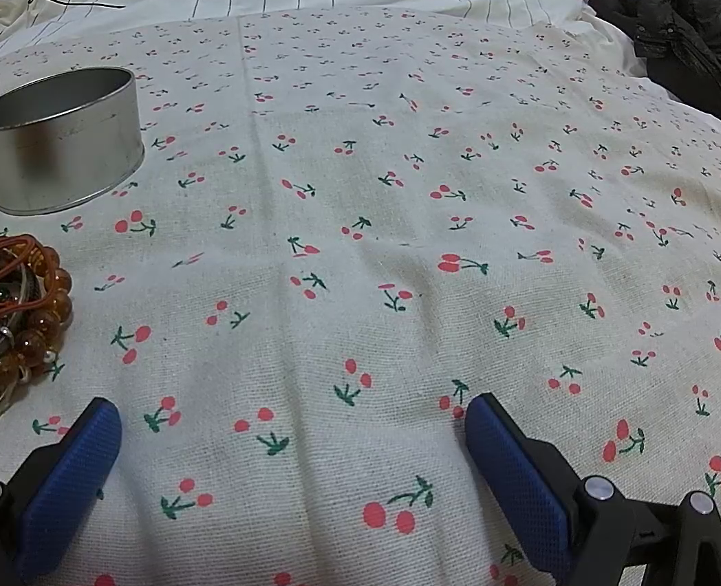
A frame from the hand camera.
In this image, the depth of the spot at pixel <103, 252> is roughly 155 millimetres.
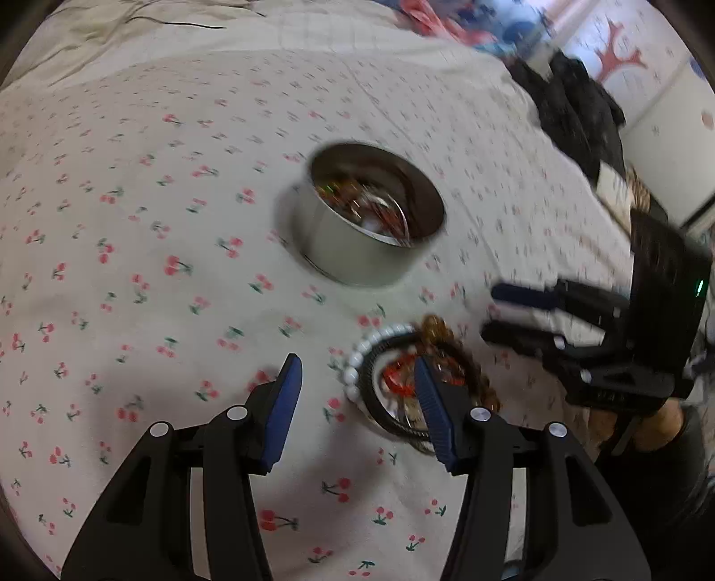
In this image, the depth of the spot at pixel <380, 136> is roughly 270 millimetres.
